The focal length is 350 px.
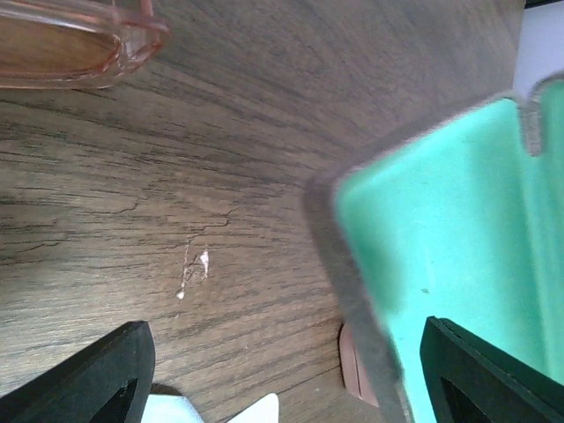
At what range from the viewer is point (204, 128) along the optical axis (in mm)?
147

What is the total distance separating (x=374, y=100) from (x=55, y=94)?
0.677 ft

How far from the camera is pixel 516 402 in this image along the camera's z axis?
0.188 feet

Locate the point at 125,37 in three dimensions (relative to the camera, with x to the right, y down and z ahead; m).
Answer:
(-0.040, -0.044, 0.085)

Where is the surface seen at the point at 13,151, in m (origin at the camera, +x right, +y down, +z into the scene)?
(-0.080, -0.019, 0.100)

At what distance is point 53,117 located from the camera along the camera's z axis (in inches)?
4.18

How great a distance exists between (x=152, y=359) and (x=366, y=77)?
8.66 inches

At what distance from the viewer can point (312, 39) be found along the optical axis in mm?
193

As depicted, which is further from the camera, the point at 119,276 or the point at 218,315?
the point at 218,315

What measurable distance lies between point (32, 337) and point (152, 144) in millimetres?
76

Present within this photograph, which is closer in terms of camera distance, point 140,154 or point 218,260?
point 140,154

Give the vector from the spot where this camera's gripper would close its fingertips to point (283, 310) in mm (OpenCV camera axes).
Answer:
(-2, 22, 107)

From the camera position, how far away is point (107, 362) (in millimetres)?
72

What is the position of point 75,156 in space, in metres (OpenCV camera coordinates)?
(-0.069, -0.019, 0.112)

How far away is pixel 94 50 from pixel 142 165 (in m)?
0.040

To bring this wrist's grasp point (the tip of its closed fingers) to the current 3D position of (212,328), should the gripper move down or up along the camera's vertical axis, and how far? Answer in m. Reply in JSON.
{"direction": "down", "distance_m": 0.019}

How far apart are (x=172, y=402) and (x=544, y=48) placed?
31.17 inches

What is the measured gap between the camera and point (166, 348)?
5.76 inches

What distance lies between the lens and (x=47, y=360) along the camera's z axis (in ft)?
0.370

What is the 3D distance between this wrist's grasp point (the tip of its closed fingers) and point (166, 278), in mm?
69

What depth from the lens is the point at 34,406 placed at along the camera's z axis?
54mm

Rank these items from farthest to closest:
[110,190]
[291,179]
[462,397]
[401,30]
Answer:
[401,30], [291,179], [110,190], [462,397]

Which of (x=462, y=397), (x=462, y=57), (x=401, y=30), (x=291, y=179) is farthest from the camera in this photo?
(x=462, y=57)

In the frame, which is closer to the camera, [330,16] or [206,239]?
[206,239]

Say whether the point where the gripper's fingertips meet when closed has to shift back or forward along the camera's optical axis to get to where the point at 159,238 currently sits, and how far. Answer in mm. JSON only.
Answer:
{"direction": "forward", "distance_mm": 43}

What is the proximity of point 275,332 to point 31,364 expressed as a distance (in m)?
0.119

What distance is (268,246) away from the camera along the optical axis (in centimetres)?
18.6
